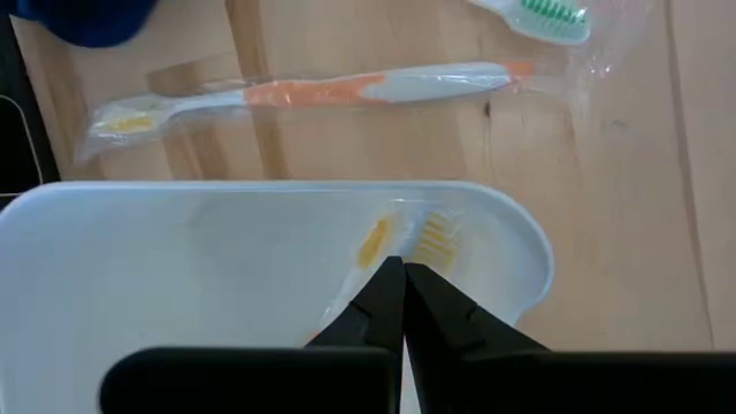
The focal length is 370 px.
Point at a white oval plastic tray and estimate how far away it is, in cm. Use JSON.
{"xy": [150, 263], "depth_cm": 16.9}
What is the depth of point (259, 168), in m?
0.17
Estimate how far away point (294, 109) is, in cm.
16.1
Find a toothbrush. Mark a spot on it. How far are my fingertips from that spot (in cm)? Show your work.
Where the fingertips would meet: at (404, 271), depth: about 10.9 cm
Toothbrush: at (133, 115), depth: about 16.3 cm
Forward = object depth - fingertip depth = 16.3 - 10.9 = 5.4 cm
Right of the fingertips: about -11.4 cm
Down from the fingertips: about -5.9 cm
Distance = sqrt(forward^2 + right^2 + down^2) = sqrt(5.4^2 + (-11.4)^2 + (-5.9)^2) = 13.9 cm
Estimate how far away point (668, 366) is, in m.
0.04
